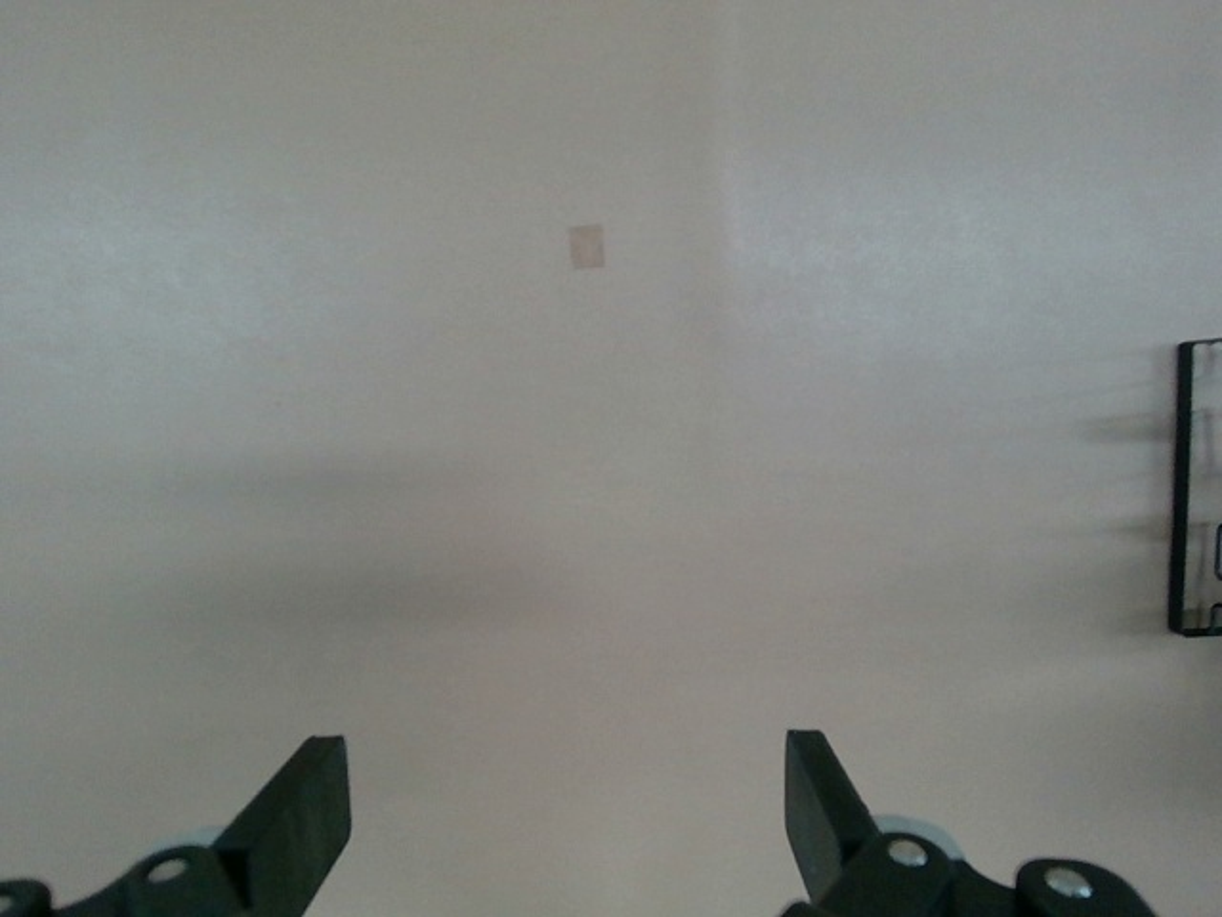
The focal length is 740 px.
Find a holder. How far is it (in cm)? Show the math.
Position in the image: (1192, 490)
Endpoints: (1194, 341), (1194, 637)
Size in pixels = 637 - 341 = 296 px
Real size ≈ 22.8 cm
Depth = focal length × real size / size in pixels = 740 × 22.8 / 296 = 57.0 cm
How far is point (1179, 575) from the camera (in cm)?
56.4
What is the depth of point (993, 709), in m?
0.580
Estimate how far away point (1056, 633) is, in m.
0.571
